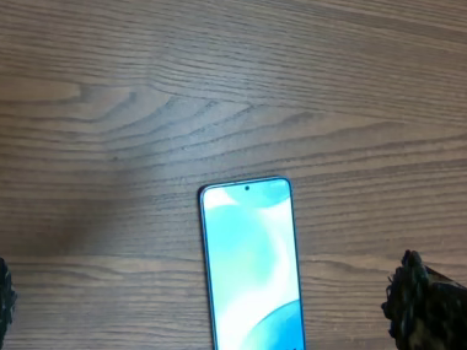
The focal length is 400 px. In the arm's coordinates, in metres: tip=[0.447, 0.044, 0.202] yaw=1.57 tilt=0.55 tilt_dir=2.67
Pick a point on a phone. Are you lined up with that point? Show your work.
Phone: at (245, 206)
Where the gripper would land: (130, 191)
Error right in the image ≈ 0.087 m
Error up in the image ≈ -0.011 m
Image right, in the arm's axes = (cos(yaw), sin(yaw)) = (cos(1.57), sin(1.57)) = (0.001, 1.000)
Image up, in the arm's axes = (-sin(yaw), cos(yaw)) = (-1.000, 0.001)
Move = error right × image right + error up × image up = 0.087 × (0.001, 1.000) + (-0.011) × (-1.000, 0.001) = (0.011, 0.087) m
Target = tip + move = (0.447, 0.044) + (0.011, 0.087) = (0.458, 0.131) m
Length of the move = √(0.011² + 0.087²) = 0.088 m
Lined up (within 0.02 m)? 0.088 ≥ 0.02, so no
